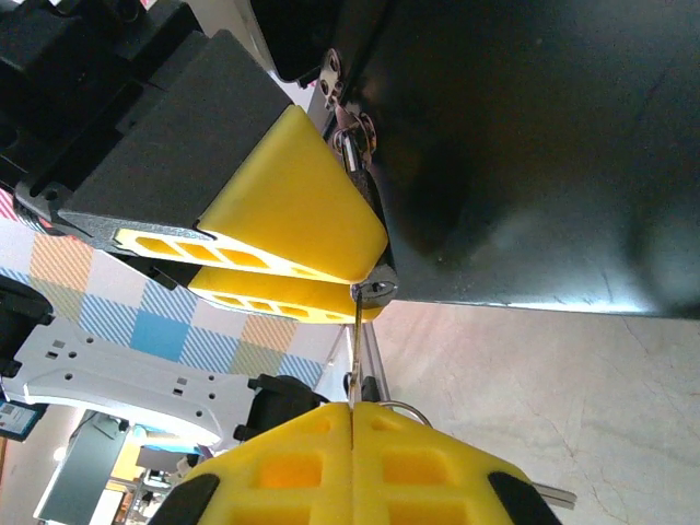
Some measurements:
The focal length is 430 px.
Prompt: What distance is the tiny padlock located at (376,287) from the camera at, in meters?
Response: 0.114 meters

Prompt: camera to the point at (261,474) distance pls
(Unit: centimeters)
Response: 6.9 centimeters

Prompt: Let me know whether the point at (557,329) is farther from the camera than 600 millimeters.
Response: no

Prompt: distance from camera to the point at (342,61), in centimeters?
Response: 13.5 centimeters

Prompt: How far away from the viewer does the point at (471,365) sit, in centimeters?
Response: 34.4 centimeters

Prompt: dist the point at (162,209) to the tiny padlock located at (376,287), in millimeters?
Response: 56 millimeters

